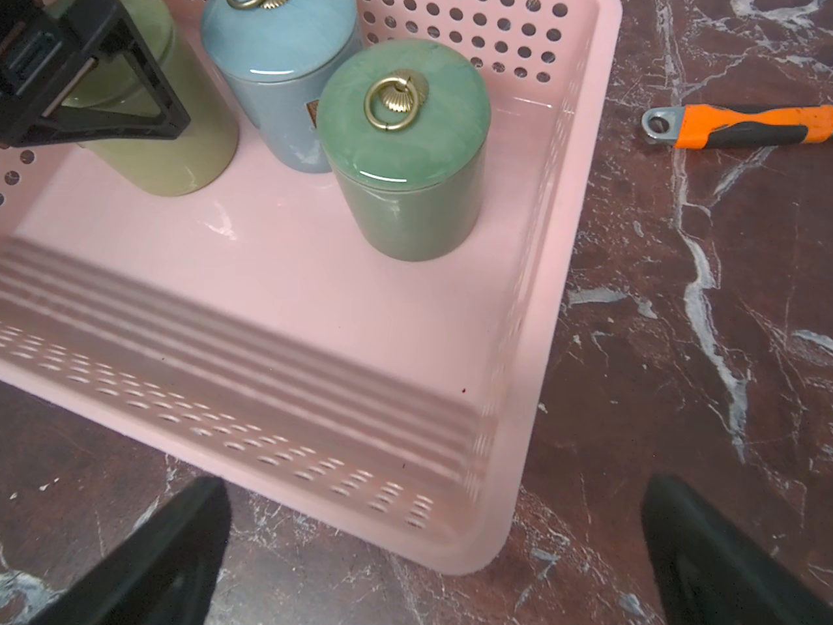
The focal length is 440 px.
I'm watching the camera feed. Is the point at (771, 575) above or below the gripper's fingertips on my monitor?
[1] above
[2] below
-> [2] below
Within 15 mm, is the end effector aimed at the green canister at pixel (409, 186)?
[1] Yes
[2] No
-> [2] No
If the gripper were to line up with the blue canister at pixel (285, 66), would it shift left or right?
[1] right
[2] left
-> [2] left
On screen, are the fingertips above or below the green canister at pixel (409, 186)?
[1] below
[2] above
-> [1] below
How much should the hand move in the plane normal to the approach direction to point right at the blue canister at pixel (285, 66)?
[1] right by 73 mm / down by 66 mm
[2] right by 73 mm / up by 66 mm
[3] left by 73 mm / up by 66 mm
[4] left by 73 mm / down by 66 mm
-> [3] left by 73 mm / up by 66 mm
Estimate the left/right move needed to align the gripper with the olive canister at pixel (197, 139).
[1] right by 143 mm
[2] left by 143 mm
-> [2] left by 143 mm
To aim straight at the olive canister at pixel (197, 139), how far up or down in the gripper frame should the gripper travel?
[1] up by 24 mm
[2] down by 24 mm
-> [1] up by 24 mm
